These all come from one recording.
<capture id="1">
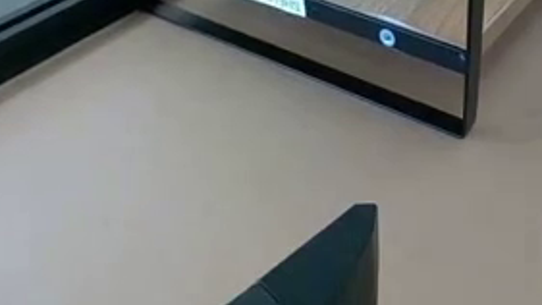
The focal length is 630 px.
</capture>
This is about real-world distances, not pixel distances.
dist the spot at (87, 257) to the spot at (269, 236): 6 cm
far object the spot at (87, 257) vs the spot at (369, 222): the spot at (87, 257)
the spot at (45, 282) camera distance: 23 cm
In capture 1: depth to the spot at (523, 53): 30 cm
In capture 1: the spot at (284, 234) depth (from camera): 23 cm
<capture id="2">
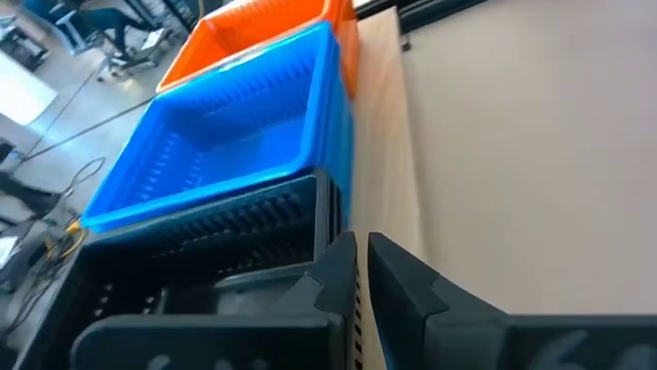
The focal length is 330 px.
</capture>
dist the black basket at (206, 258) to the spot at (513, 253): 18 cm
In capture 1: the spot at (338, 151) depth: 26 cm
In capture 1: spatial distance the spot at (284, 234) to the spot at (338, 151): 5 cm
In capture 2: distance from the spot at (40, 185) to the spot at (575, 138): 408 cm
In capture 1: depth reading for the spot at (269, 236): 23 cm
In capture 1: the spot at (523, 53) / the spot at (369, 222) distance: 24 cm
